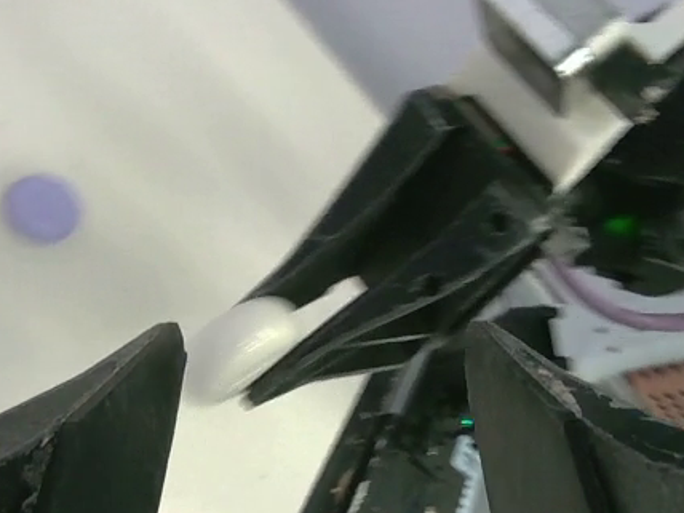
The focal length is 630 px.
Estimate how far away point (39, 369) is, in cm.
40.1
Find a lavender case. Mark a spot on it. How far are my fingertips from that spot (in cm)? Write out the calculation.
Where the fingertips would meet: at (320, 332), depth ≈ 14.9 cm
Lavender case: at (42, 206), depth ≈ 42.6 cm
Ahead = object depth - fingertip depth = 42.6 - 14.9 = 27.7 cm
Right of the fingertips ≈ -19.6 cm
Down from the fingertips ≈ -5.0 cm
Distance = sqrt(ahead^2 + right^2 + down^2) = sqrt(27.7^2 + (-19.6)^2 + (-5.0)^2) = 34.3 cm
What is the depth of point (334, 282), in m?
0.262
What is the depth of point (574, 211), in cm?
28.0
